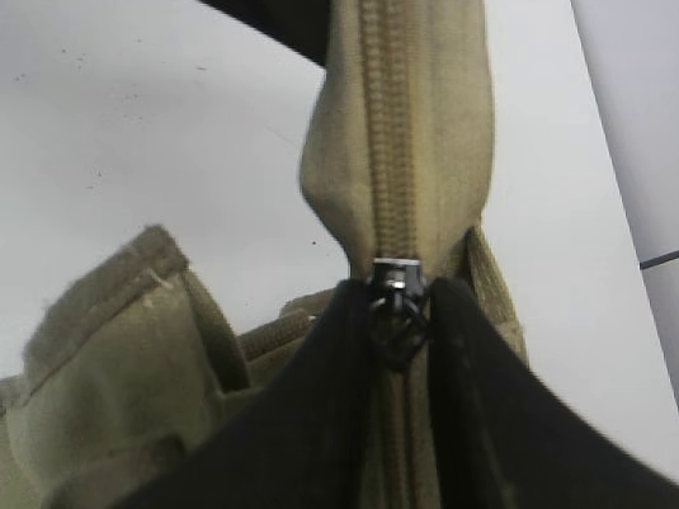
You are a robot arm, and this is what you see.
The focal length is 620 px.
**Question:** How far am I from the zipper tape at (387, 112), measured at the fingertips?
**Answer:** 4.5 centimeters away.

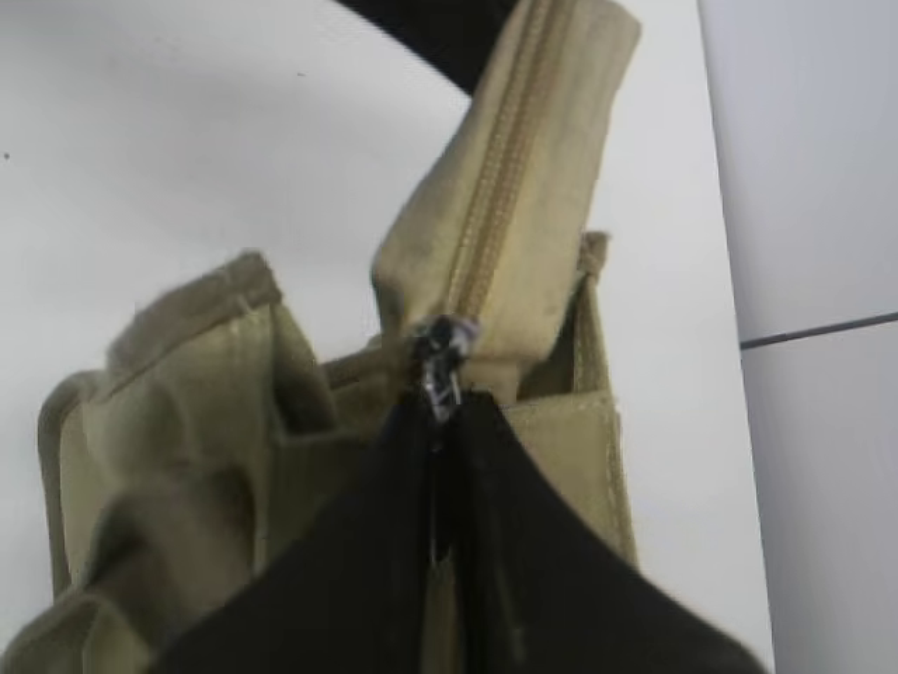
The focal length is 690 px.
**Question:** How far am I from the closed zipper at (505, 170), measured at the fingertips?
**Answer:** 5.0 centimeters away.

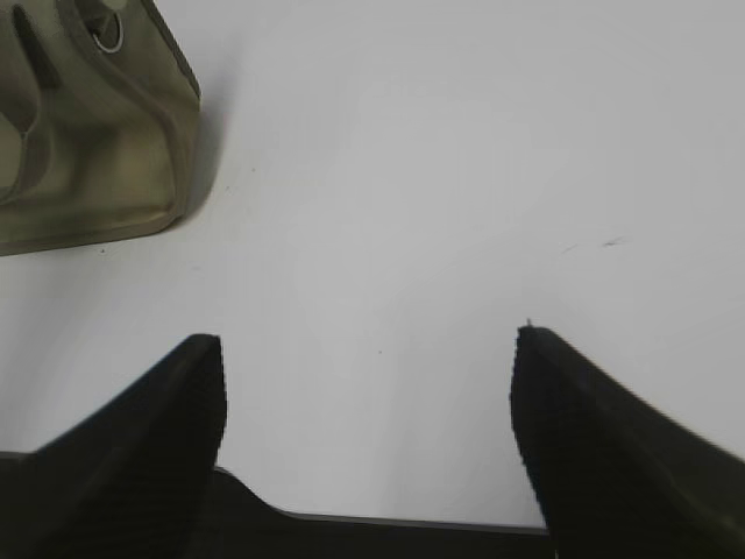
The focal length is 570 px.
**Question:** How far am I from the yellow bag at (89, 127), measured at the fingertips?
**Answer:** 35.3 centimeters away.

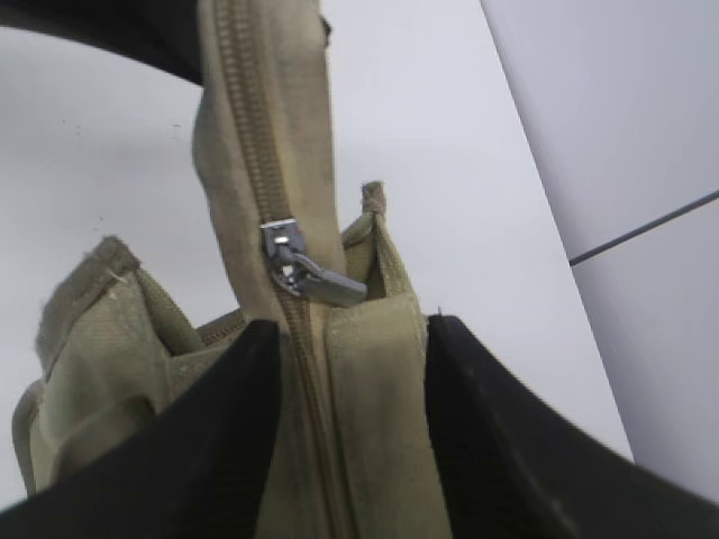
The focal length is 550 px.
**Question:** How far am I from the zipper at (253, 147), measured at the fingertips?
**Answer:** 5.2 centimeters away.

